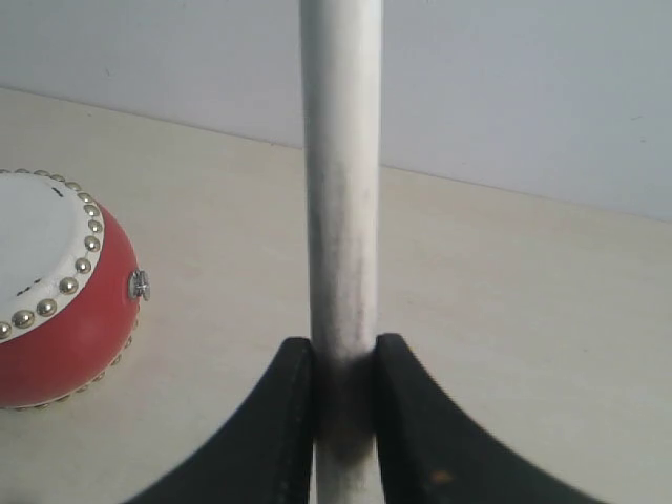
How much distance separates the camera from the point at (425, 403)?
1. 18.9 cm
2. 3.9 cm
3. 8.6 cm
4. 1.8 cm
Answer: 3
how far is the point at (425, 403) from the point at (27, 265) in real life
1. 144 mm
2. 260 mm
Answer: 2
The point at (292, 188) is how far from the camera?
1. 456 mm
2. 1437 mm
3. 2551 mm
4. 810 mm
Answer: 1
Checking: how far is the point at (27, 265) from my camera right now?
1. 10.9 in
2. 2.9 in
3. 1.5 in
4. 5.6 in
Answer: 1
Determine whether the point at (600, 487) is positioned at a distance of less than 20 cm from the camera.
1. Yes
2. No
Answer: 2
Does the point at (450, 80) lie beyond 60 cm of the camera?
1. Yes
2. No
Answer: 2
